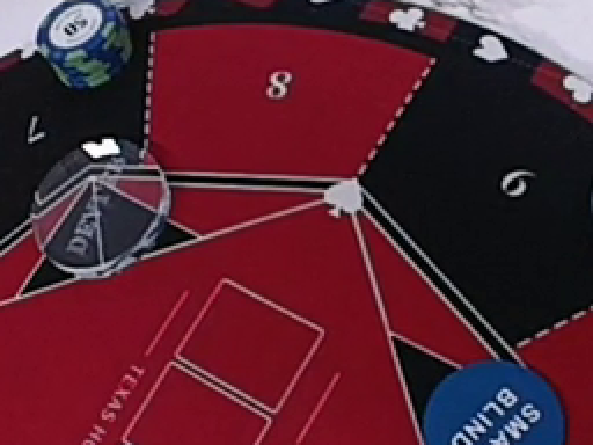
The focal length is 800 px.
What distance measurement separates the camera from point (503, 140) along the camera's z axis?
0.312 meters

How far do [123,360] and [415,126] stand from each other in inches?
5.84

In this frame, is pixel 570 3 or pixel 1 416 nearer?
pixel 1 416

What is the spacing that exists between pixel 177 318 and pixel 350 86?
0.399ft

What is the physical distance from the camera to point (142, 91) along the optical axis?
358 mm

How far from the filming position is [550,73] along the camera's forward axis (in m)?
0.323

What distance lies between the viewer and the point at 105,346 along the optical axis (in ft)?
0.993

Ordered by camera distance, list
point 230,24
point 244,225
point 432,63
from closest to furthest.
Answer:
1. point 244,225
2. point 432,63
3. point 230,24

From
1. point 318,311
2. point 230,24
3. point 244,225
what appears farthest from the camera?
point 230,24

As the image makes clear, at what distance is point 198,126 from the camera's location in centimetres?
34.2

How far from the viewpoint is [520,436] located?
0.830 feet

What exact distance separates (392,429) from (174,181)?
0.137m

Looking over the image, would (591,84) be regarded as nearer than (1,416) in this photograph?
No

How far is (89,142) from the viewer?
1.151 feet

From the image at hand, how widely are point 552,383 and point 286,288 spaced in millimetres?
104

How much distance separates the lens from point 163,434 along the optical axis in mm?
282

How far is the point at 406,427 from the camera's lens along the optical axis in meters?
0.266

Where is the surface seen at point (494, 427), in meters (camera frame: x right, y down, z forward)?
(0.066, 0.069, 0.256)

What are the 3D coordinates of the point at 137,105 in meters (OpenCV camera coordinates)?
(-0.072, -0.053, 0.355)

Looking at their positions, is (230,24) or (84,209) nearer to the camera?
(84,209)

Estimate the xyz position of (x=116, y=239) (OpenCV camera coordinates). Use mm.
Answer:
(-72, 7, 317)

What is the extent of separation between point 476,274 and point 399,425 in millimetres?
63
